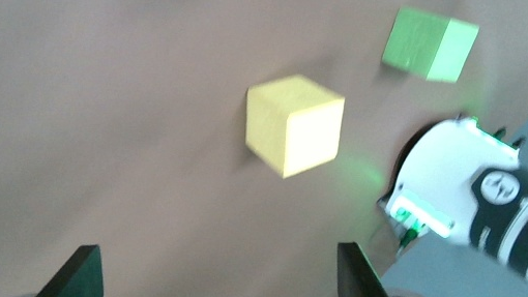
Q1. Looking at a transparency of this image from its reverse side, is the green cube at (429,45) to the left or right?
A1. left

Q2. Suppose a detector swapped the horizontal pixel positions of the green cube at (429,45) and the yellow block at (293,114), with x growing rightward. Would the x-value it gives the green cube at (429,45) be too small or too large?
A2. too small

